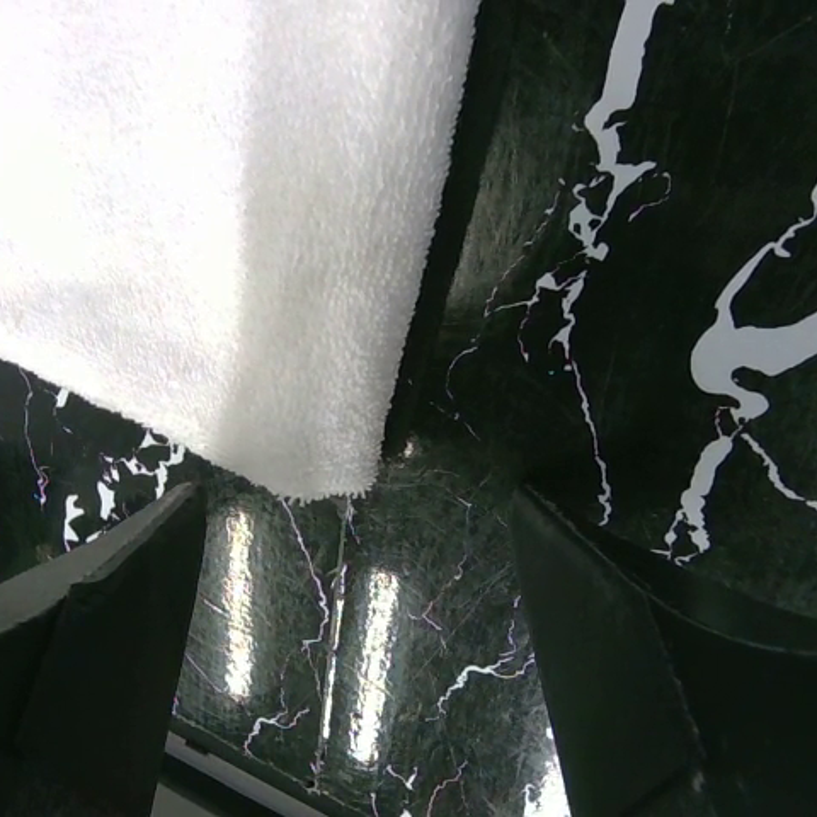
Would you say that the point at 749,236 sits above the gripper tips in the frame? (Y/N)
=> Y
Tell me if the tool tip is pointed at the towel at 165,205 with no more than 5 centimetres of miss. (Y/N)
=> N
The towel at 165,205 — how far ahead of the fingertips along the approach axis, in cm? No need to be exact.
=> 5 centimetres
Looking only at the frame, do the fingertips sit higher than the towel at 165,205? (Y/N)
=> N
